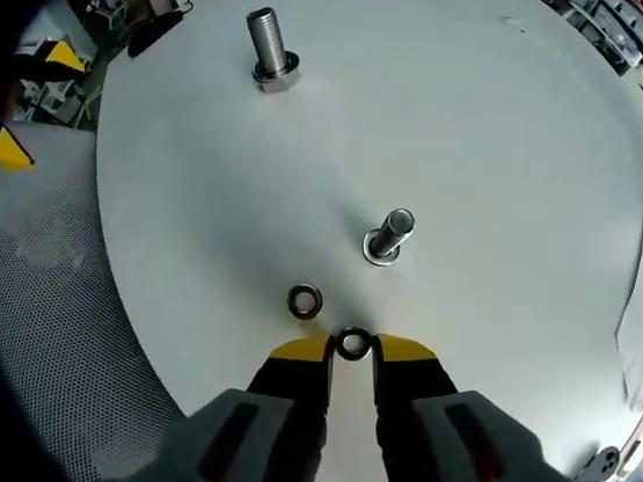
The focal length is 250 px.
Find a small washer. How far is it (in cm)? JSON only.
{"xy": [300, 290], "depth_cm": 12.9}
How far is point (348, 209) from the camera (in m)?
0.140
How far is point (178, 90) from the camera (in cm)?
17.0
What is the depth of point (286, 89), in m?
0.162
